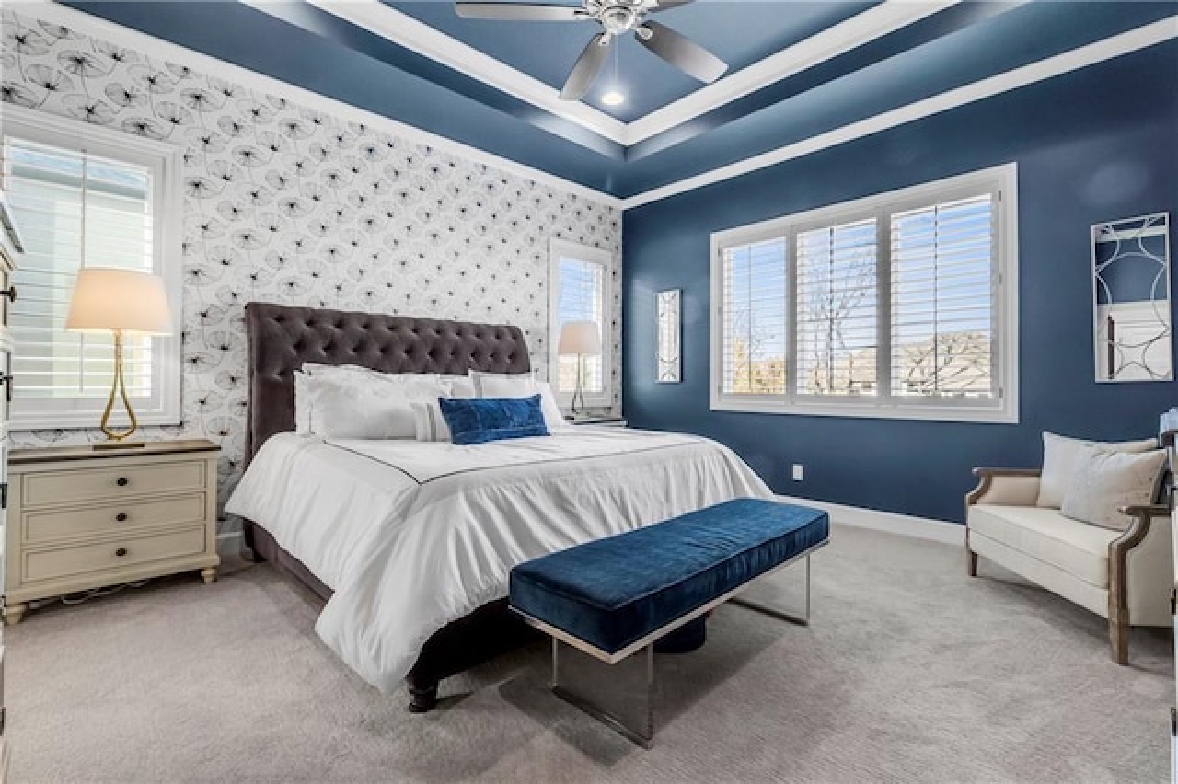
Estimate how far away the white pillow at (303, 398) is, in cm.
326.2
